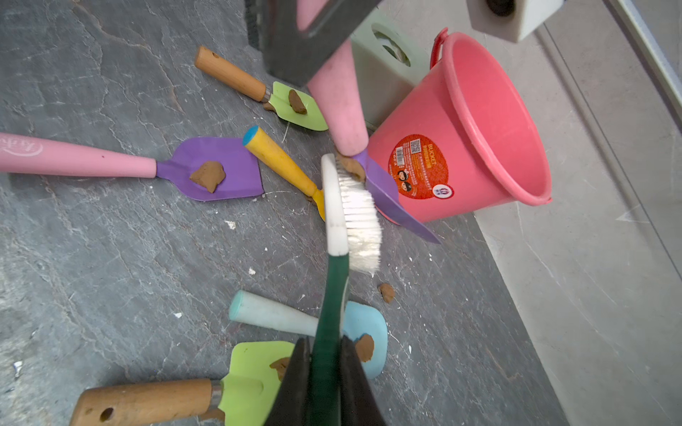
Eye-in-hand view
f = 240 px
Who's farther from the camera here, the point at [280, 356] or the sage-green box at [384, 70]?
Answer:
the sage-green box at [384, 70]
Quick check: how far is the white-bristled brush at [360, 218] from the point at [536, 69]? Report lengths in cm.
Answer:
approx. 55.0 cm
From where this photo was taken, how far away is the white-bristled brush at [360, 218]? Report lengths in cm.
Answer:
approx. 12.1 cm
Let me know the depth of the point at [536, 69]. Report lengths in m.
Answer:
approx. 0.441 m
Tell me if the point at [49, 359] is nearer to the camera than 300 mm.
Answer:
yes
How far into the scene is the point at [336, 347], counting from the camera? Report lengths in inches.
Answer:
approx. 3.3 in
